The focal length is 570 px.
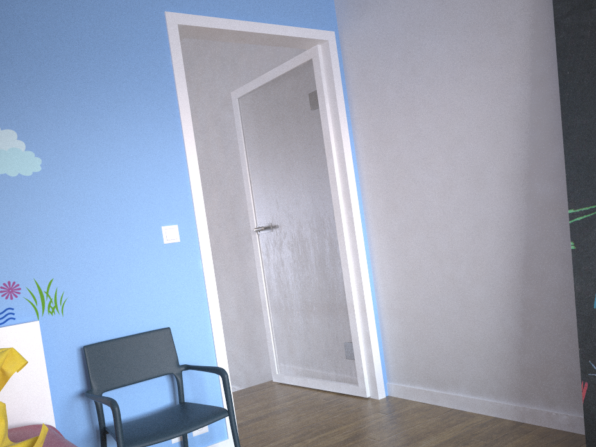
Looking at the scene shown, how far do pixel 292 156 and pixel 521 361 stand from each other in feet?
5.94

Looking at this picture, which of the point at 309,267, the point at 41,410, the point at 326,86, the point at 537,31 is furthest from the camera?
the point at 309,267

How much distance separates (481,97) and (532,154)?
37 centimetres

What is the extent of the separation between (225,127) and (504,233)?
2586mm

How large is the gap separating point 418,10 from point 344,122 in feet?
2.33

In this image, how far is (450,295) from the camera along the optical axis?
9.39 ft

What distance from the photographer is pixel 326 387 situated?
3535 mm

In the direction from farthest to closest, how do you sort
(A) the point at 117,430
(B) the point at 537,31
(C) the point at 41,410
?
(B) the point at 537,31 > (C) the point at 41,410 > (A) the point at 117,430

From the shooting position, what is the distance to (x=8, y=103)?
90.1 inches

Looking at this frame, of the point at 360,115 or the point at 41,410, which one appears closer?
the point at 41,410

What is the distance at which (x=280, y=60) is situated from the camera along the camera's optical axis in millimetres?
3842

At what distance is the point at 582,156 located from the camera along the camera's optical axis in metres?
2.15

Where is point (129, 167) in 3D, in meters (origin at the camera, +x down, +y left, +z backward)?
(-0.25, 0.75, -2.55)

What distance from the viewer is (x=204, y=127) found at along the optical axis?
4.82 m

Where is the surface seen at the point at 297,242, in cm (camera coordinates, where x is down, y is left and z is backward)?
(12, 0, -365)

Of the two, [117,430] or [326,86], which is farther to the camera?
[326,86]

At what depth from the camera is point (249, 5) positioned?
9.91 feet

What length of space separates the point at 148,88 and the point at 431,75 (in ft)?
4.45

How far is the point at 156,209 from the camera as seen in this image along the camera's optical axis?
2.60 metres

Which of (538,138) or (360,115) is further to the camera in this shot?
(360,115)

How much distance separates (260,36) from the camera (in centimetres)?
308

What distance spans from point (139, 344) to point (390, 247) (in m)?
1.47

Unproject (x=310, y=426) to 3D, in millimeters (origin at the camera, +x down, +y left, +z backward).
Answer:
(1064, -68, -2913)
